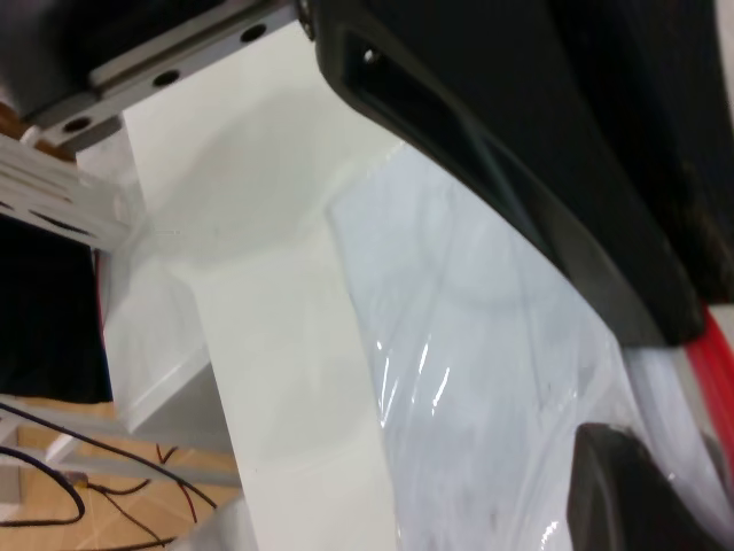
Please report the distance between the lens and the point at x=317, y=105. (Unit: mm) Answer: 443 mm
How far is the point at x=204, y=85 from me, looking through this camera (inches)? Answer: 21.1 in
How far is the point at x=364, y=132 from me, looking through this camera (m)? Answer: 0.408 m
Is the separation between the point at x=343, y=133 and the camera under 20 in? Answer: yes
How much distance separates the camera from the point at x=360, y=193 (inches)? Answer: 15.7 in
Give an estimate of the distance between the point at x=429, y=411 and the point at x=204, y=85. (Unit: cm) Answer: 33.2 cm
